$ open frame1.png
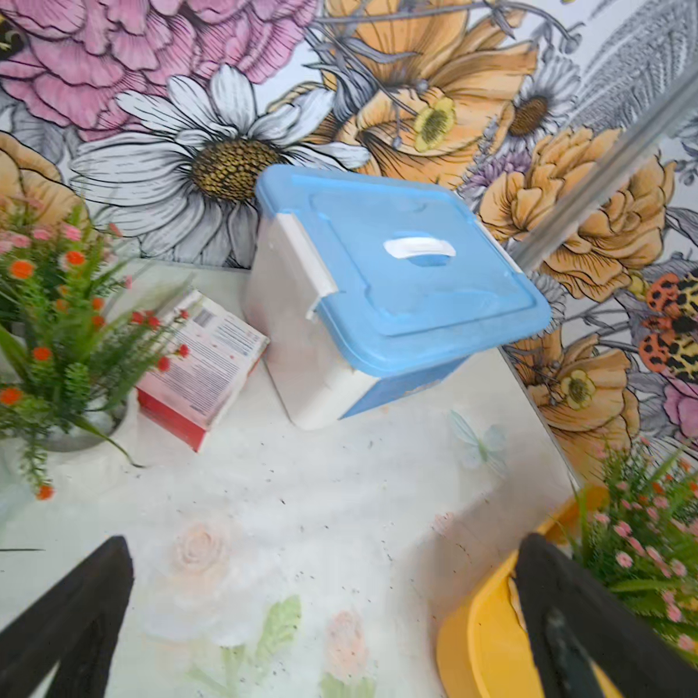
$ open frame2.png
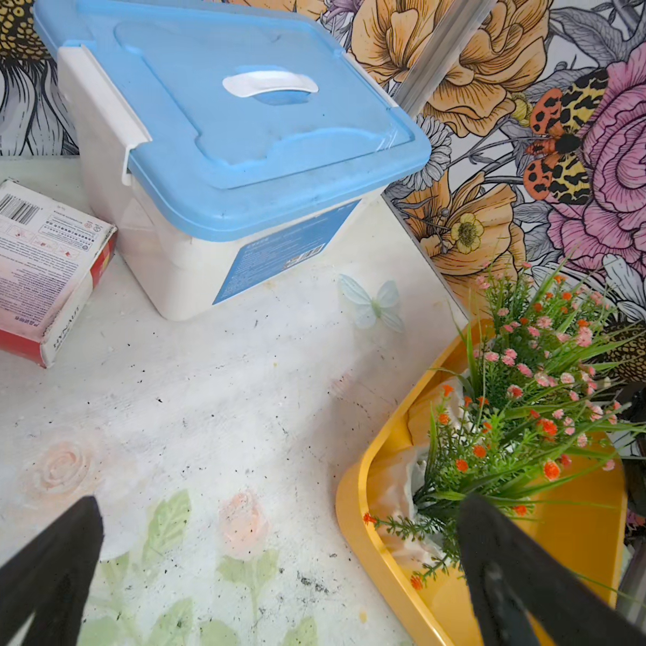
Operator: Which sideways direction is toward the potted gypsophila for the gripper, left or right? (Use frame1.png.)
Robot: left
